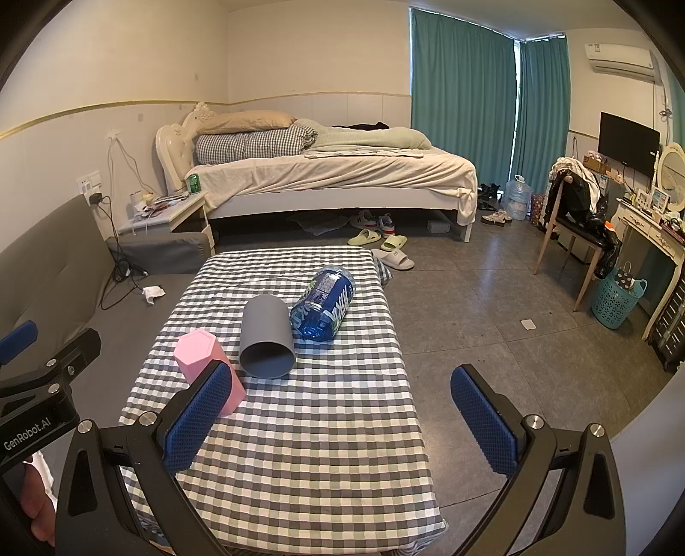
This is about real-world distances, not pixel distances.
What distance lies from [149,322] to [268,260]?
519 mm

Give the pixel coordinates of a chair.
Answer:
(572, 226)

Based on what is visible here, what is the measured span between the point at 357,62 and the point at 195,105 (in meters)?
1.881

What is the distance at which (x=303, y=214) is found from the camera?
206.0 centimetres

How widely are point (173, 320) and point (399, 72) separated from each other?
134.16 inches

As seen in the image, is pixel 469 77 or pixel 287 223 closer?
pixel 287 223

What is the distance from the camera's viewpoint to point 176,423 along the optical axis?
0.064m

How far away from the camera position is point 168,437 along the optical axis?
0.058 meters

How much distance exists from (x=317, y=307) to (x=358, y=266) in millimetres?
229

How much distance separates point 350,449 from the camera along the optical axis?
248 mm

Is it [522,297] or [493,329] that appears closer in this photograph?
[493,329]

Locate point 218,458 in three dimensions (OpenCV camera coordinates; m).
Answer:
(-0.139, 0.194, 0.229)

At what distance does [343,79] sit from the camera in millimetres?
2370

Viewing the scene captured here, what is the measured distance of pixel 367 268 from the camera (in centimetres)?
54.9

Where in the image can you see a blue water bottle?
(324, 310)

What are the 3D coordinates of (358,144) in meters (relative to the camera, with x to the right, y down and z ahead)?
(0.139, -1.152, 1.908)

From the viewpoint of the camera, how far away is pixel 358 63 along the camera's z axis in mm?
2251

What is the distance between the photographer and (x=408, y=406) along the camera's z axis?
29.2 centimetres

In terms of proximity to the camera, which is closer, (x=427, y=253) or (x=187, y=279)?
(x=187, y=279)
